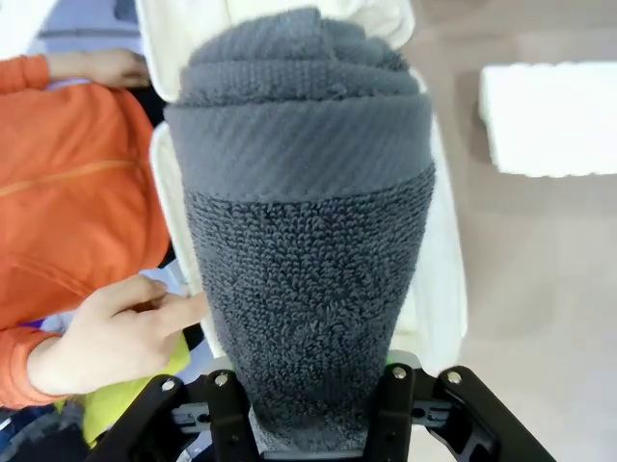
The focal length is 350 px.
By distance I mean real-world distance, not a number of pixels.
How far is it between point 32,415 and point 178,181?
1.352m

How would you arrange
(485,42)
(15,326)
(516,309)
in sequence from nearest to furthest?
(485,42) < (516,309) < (15,326)

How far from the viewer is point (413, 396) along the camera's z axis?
93mm

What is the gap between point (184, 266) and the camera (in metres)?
0.323

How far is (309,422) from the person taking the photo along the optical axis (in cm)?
10.2

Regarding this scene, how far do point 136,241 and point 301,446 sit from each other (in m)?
0.541

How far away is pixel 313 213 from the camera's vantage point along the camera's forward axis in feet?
0.240

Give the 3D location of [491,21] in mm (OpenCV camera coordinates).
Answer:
(160, -187, 233)

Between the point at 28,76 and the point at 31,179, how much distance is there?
21.1cm

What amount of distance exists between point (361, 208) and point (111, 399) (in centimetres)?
153.5

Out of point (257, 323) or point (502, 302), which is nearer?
point (257, 323)

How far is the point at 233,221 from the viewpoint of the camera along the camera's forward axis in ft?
0.249

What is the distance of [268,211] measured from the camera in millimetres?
73

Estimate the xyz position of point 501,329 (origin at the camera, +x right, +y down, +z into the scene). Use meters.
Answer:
(0.201, 0.097, 0.315)

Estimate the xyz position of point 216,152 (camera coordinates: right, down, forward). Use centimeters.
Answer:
(-1.9, -1.7, 6.9)

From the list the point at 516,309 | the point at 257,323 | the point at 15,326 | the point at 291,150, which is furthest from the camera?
the point at 15,326

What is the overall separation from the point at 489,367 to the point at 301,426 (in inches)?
12.56

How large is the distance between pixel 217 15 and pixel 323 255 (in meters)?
0.363

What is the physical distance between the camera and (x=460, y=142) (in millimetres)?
286

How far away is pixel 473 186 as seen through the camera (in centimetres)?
29.2

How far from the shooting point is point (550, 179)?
25.2 cm

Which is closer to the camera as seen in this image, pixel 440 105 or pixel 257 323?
pixel 257 323

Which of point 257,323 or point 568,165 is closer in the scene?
point 257,323
